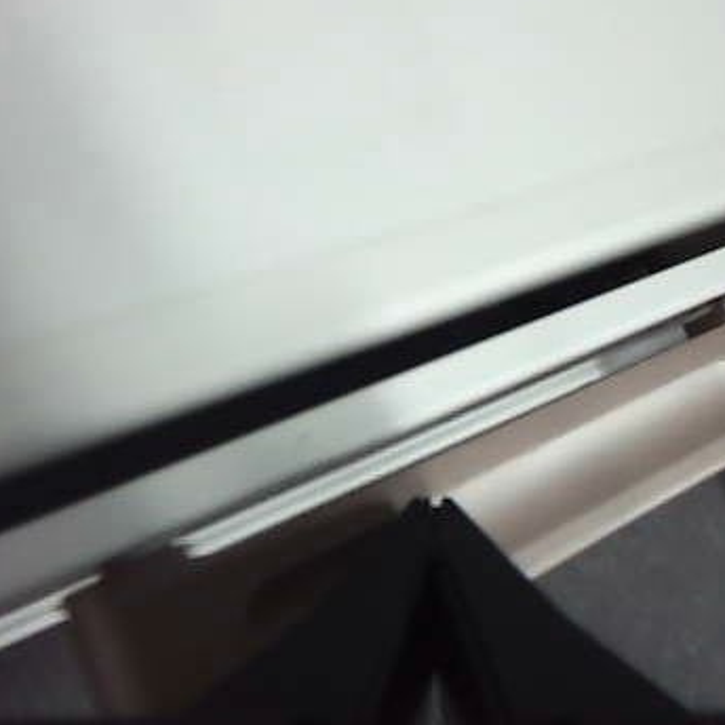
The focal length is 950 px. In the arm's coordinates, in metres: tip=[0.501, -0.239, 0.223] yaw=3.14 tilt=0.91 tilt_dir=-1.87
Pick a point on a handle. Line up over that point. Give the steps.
Handle: pixel (584, 464)
Going straight down, the gripper lands at: (438, 568)
Gap right in the picture ≈ 0.027 m
Gap up in the picture ≈ 0.021 m
Picture right, in the arm's axes = (cos(yaw), sin(yaw)) = (cos(3.14), sin(3.14)) = (-1.000, 0.002)
Picture up, in the arm's axes = (-sin(yaw), cos(yaw)) = (-0.002, -1.000)
Move = gap right · picture right + gap up · picture up = 0.027 · (-1.000, 0.002) + 0.021 · (-0.002, -1.000) = (-0.027, -0.021) m
Target = tip + move = (0.501, -0.239) + (-0.027, -0.021) = (0.474, -0.260) m
Length of the move = √((-0.027)² + (-0.021)²) = 0.034 m
Lined up before the move (within 0.02 m)? 0.034 ≥ 0.02, so no
